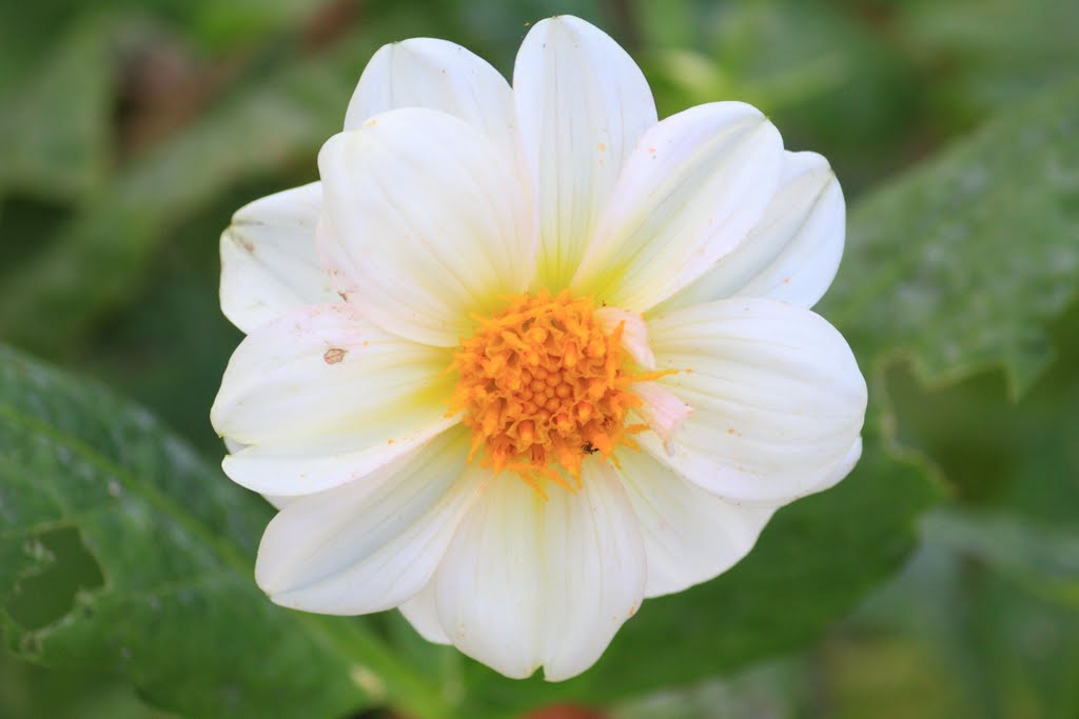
The white petal @ 576,132 lies at roughly 0.208 meters from the camera.
In reality, the white petal @ 576,132 is 0.015 meters wide.
The estimated width of the flower disc florets is 0.022 meters.
Measured across, the creamy white bloom comes to 0.077 meters.
Relative to the camera, the flower disc florets sits at a depth of 0.206 meters.
Measured point to point, the flower disc florets @ 545,386 and the creamy white bloom @ 530,351 are 0.005 meters apart.
